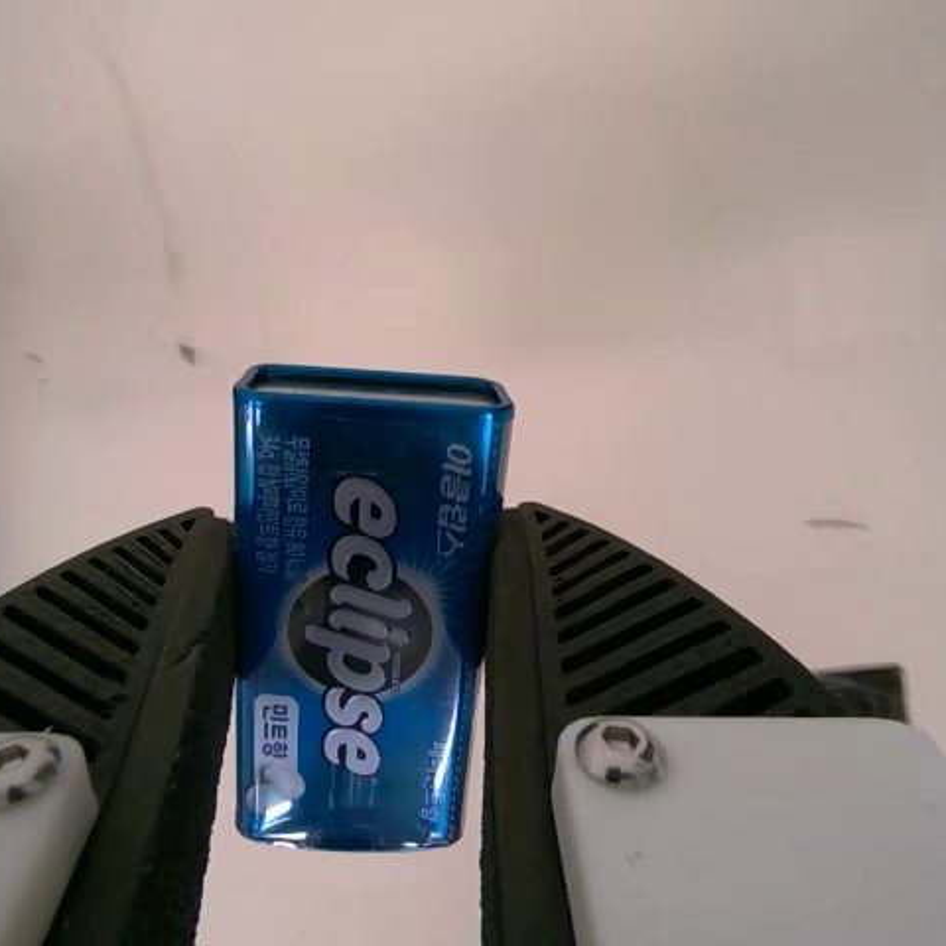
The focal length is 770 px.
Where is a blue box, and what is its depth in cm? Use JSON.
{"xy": [361, 444], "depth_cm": 10.9}
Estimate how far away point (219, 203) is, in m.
0.286
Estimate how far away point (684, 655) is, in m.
0.087
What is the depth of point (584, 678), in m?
0.084
